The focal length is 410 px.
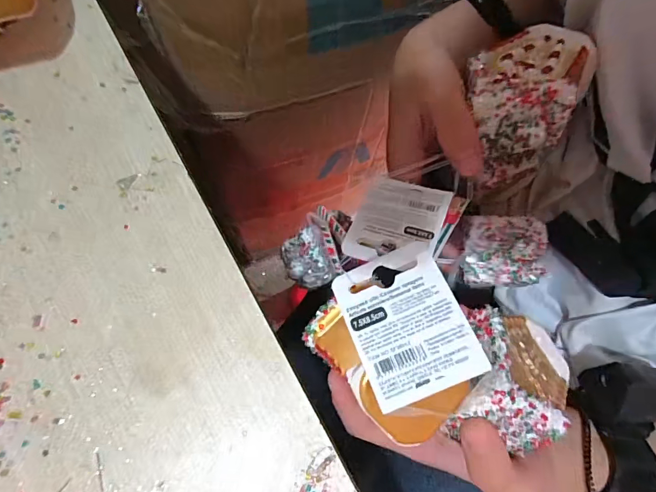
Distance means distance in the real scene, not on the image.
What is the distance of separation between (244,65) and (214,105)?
5.4cm

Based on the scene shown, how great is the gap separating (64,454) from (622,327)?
0.332m

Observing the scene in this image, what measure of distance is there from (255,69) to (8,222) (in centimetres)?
21.7

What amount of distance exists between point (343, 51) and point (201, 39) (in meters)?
0.119

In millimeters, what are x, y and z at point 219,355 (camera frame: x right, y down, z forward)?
(-54, 55, 203)

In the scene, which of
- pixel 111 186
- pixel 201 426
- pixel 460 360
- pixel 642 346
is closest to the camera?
pixel 460 360

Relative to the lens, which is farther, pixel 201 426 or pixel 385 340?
pixel 201 426

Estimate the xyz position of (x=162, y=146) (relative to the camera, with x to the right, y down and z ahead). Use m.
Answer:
(-0.093, -0.056, 0.231)

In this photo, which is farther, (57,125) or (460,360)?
(57,125)

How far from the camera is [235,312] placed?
20.8 centimetres

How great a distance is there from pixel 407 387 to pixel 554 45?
0.715 feet

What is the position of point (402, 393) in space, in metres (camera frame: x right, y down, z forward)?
(0.028, 0.055, 0.151)

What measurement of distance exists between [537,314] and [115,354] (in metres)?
0.288

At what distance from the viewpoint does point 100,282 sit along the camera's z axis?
8.26 inches

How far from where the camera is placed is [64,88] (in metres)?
0.238

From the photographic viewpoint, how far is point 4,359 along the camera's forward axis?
0.200m

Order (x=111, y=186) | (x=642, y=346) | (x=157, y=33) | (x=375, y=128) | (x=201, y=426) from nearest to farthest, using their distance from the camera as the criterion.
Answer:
1. (x=201, y=426)
2. (x=111, y=186)
3. (x=642, y=346)
4. (x=157, y=33)
5. (x=375, y=128)

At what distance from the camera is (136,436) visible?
19.2 centimetres

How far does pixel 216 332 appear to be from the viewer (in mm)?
206

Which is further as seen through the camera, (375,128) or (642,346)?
(375,128)

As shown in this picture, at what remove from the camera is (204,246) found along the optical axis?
0.217 metres

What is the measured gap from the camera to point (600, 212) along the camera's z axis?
0.916 feet

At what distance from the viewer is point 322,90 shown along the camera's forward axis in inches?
15.55
